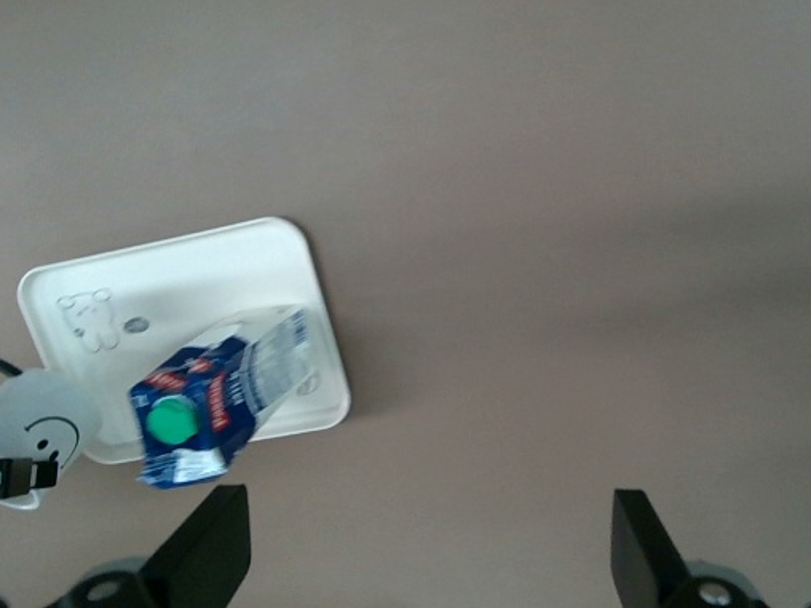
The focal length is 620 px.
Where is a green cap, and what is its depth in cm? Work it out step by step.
Location: (174, 417)
Opposite edges: (147, 420), (197, 420)
Size in the image = 197 - 147 = 50 px
Actual size ≈ 3.7 cm
Depth = focal length · actual size / size in the image = 620 · 3.7 / 50 = 45.9 cm
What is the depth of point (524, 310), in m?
0.594
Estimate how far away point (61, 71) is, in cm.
57.4
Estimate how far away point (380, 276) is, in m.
0.597
